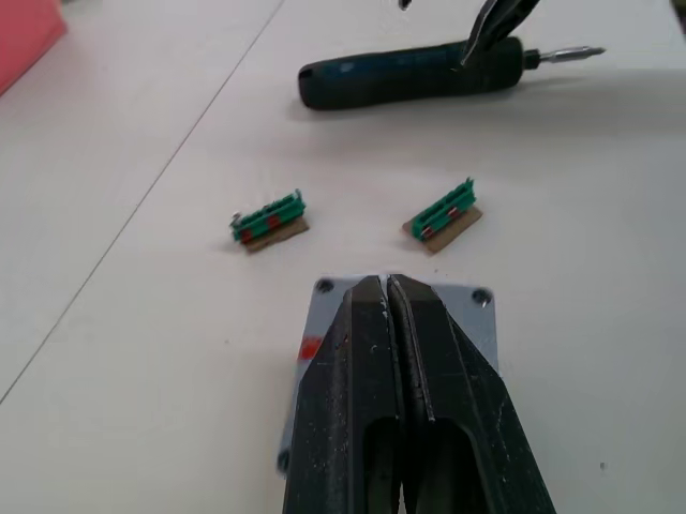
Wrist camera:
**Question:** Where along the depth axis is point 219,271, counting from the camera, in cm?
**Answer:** about 26.8 cm

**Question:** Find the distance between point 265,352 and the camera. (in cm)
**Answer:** about 22.8 cm

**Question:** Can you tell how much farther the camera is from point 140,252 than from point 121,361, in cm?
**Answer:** about 5.1 cm

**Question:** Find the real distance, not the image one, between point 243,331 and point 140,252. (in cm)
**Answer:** about 10.5 cm

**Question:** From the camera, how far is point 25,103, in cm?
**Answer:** about 44.2 cm

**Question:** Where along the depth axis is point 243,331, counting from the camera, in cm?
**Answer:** about 23.8 cm

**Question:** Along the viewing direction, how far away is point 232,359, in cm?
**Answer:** about 22.8 cm

